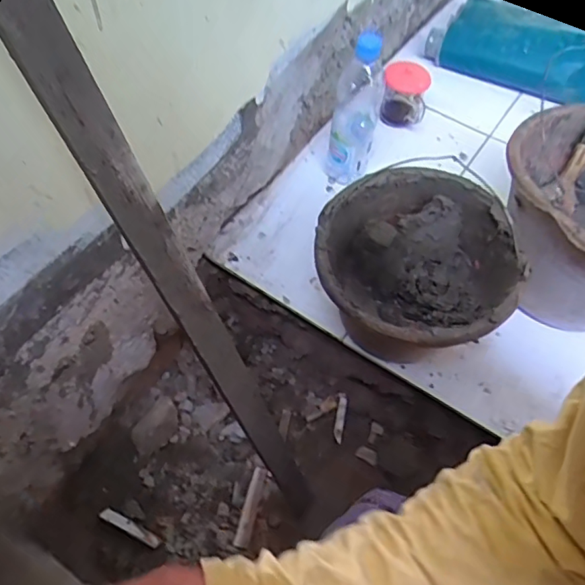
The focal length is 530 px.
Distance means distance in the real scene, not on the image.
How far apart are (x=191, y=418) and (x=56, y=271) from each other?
37.4 cm

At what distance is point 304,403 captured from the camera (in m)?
0.844

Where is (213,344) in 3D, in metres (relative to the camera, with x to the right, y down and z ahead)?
(-0.072, 0.048, 0.485)

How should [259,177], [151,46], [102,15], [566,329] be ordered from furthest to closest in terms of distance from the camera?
1. [259,177]
2. [566,329]
3. [151,46]
4. [102,15]

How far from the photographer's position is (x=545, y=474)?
335 millimetres

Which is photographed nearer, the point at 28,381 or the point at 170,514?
the point at 28,381

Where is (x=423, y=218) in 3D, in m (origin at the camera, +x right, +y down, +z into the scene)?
(0.167, -0.095, 0.674)

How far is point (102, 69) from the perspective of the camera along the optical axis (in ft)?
1.432

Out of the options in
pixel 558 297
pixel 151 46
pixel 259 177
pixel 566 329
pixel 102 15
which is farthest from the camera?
pixel 259 177

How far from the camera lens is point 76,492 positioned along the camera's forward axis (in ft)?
2.427

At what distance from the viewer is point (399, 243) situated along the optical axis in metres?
0.677

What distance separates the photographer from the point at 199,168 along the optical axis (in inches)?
25.29

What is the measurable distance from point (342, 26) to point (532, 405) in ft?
2.052

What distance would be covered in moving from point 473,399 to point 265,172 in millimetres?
443

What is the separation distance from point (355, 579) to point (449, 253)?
475mm

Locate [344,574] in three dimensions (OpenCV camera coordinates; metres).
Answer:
(0.032, 0.173, 0.324)

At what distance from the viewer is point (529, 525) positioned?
33.1cm

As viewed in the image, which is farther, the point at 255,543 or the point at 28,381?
the point at 255,543

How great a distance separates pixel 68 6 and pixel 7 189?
0.144 meters

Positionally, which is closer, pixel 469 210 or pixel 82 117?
pixel 82 117

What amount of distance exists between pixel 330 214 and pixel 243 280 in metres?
0.211

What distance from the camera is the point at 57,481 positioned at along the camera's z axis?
707 millimetres

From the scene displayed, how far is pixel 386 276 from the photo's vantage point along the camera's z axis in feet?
2.173
